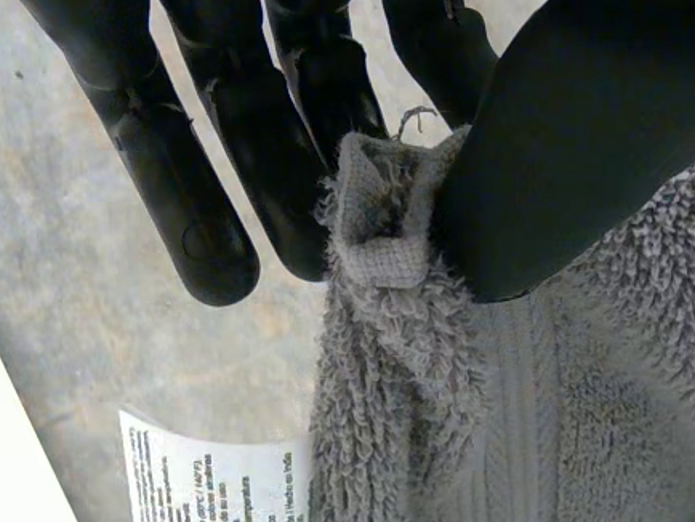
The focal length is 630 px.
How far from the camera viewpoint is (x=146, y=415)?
26.34 inches

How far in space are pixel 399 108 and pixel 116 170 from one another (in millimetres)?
301

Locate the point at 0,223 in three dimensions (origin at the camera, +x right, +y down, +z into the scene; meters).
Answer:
(-0.345, -0.037, 0.657)

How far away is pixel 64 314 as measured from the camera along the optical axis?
2.173 feet

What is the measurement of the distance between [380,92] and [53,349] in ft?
1.418

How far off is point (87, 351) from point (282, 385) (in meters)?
0.202

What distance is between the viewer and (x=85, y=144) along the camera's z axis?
662 millimetres

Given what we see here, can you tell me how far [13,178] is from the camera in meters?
0.657

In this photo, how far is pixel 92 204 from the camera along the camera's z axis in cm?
66.3

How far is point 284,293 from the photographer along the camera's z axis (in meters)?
0.678

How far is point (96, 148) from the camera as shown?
26.08 inches

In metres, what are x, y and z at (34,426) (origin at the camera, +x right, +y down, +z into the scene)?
(-0.318, 0.170, 0.660)

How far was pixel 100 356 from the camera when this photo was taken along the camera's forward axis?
26.18 inches

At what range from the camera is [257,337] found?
676mm

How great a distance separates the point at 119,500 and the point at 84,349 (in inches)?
6.41

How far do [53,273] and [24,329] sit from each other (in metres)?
0.064

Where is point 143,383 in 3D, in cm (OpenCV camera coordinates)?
(-21.1, 12.8, 66.9)

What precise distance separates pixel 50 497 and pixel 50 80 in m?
0.412
